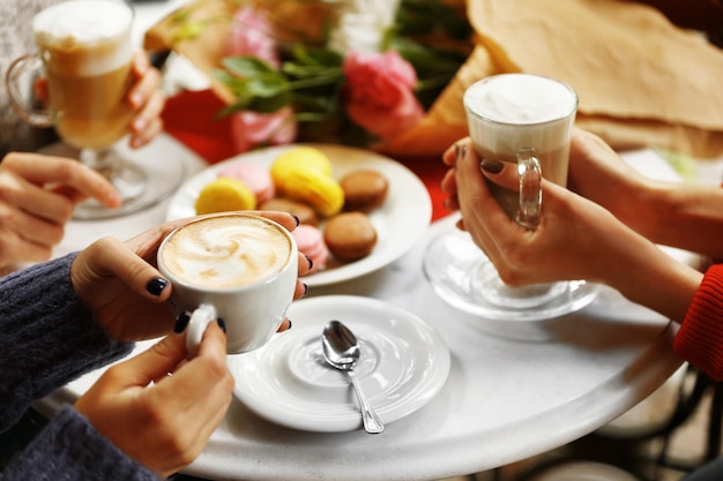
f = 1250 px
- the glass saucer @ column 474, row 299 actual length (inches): 5.0
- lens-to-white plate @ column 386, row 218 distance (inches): 42.0
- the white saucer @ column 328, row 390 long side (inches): 5.8
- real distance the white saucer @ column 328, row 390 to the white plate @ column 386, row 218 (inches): 10.1
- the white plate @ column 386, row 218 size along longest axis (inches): 8.2
